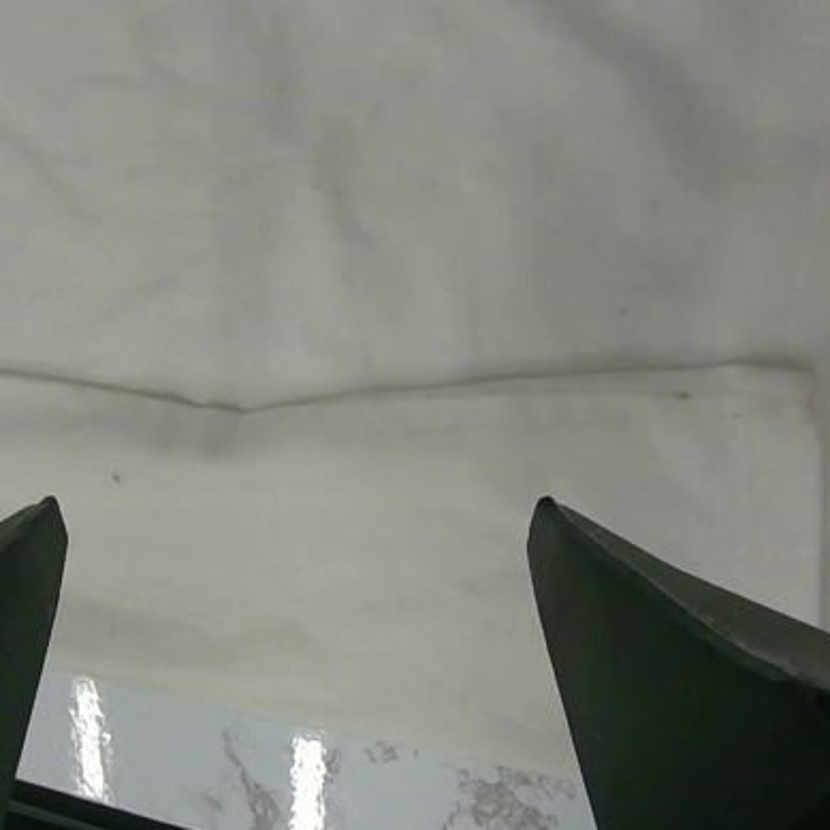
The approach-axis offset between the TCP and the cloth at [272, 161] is 6.0 inches.
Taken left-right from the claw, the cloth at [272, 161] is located 0.3 inches to the left.
